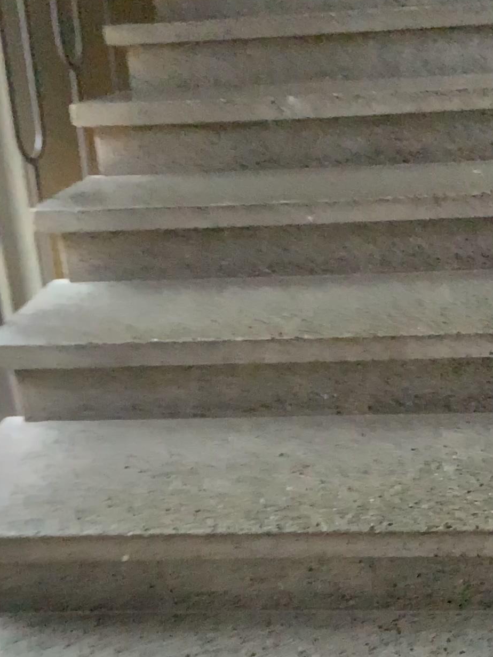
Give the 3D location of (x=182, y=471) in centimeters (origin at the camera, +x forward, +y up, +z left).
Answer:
(133, -22, 10)

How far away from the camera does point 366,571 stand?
48.1 inches

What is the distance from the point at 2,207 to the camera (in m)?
2.27

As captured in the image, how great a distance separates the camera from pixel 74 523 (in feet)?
4.02

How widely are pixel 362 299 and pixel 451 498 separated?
0.39 meters

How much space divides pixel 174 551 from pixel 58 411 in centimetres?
44

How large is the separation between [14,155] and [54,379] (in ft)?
3.46

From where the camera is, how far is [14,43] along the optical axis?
8.06 feet

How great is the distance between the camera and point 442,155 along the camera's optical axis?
1853 mm

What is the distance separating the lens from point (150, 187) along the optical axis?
1.81 metres

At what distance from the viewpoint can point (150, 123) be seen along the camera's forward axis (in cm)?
192

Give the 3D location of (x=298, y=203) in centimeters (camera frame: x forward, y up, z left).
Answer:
(171, 25, -10)

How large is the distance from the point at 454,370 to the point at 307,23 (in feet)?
3.57

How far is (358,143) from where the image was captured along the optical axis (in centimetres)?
189

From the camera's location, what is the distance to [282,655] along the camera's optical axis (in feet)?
3.82

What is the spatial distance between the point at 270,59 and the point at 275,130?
0.29 m

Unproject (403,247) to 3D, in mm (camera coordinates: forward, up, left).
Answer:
(1651, 158, -305)

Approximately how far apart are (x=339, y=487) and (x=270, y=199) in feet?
2.27
